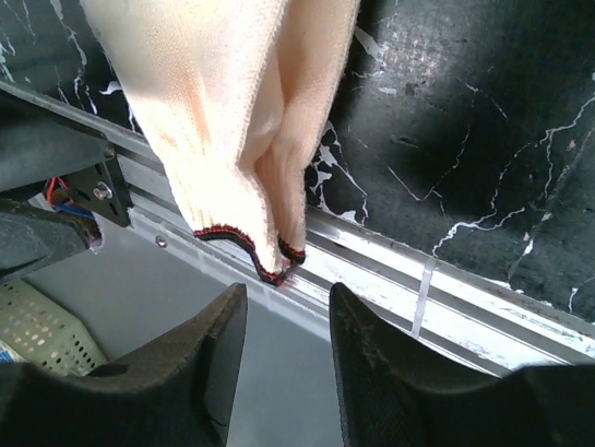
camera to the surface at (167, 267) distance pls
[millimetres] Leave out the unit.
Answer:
327
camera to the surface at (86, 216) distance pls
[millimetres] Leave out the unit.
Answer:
353
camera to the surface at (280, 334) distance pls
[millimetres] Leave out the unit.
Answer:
285
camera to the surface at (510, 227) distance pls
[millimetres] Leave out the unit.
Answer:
147
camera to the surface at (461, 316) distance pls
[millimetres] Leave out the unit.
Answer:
185
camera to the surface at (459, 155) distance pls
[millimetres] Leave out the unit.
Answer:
143
